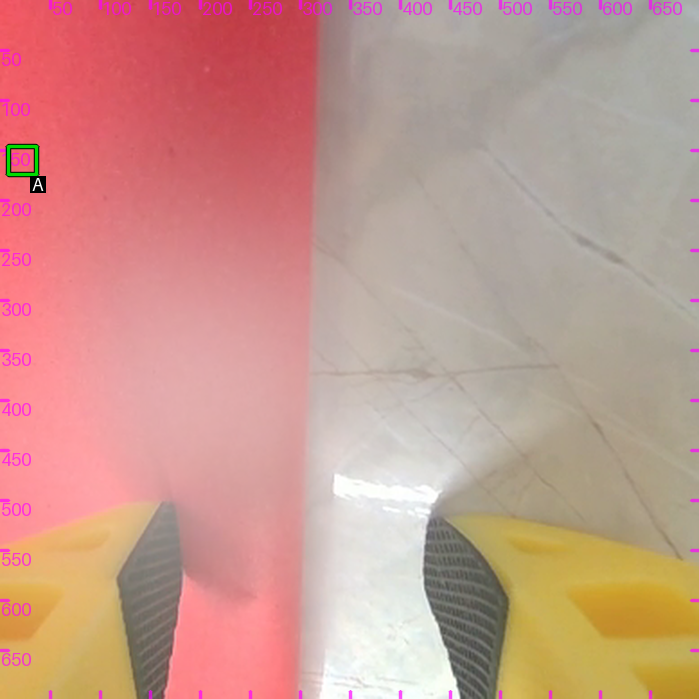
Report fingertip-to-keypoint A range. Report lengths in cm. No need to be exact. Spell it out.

six centimetres

